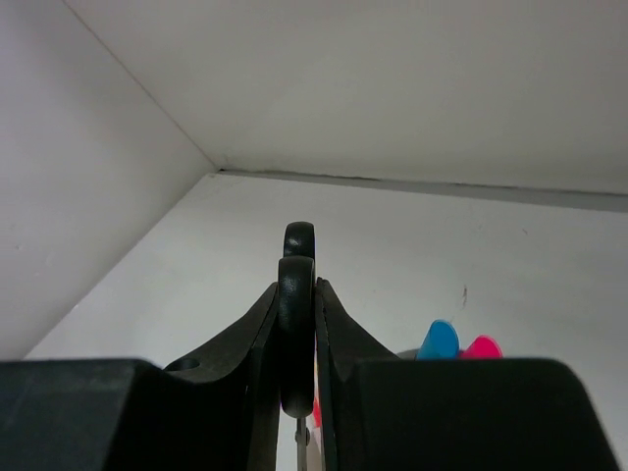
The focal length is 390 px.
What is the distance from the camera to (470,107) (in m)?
0.38

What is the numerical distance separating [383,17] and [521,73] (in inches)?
5.30

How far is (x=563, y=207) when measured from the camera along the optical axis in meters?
0.36

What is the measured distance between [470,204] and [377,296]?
14.6cm

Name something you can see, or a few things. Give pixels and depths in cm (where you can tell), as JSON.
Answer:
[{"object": "black-handled scissors", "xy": [296, 314], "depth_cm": 10.9}, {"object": "blue-capped marker", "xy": [441, 340]}, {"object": "pink-capped marker", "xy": [481, 345]}]

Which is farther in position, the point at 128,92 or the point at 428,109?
the point at 128,92

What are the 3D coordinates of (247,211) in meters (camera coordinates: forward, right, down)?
(0.732, -0.128, -0.050)

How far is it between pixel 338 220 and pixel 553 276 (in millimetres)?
289

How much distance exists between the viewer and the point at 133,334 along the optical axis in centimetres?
65.3

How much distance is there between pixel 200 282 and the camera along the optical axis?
64.8 centimetres

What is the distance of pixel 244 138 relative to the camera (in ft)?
2.59

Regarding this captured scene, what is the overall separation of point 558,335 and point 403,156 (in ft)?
0.95

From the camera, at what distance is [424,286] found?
385mm

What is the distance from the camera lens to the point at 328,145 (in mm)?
605

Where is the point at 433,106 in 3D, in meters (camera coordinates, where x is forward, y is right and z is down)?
(0.407, 0.124, -0.139)

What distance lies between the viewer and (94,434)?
3.0 cm

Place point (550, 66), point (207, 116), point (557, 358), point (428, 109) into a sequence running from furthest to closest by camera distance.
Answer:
point (207, 116) > point (428, 109) > point (550, 66) > point (557, 358)

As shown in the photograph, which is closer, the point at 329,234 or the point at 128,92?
the point at 329,234
